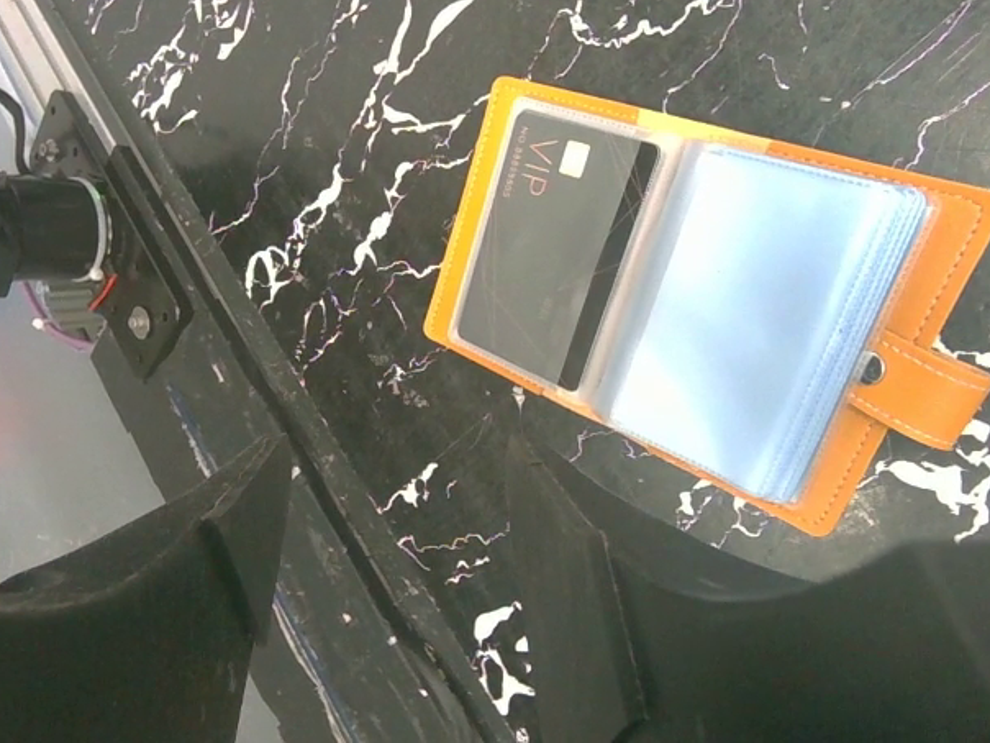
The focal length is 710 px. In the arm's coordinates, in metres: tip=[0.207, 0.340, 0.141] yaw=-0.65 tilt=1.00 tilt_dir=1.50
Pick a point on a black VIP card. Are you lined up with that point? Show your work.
Black VIP card: pixel (576, 168)
Going straight down, the gripper lands at: (614, 390)
Gap right in the image ~ -0.014 m
Gap up in the image ~ 0.073 m
Image right, in the arm's axes = (cos(yaw), sin(yaw)) = (cos(-0.65), sin(-0.65)) = (0.796, -0.605)
Image up, in the arm's axes = (-sin(yaw), cos(yaw)) = (0.605, 0.796)
Move = gap right * image right + gap up * image up = -0.014 * (0.796, -0.605) + 0.073 * (0.605, 0.796) = (0.033, 0.067) m
Target = tip + move = (0.207, 0.340) + (0.033, 0.067) = (0.240, 0.407) m
Length of the move = sqrt(0.033**2 + 0.067**2) = 0.075 m
Lined up (within 0.02 m)? 0.075 >= 0.02, so no
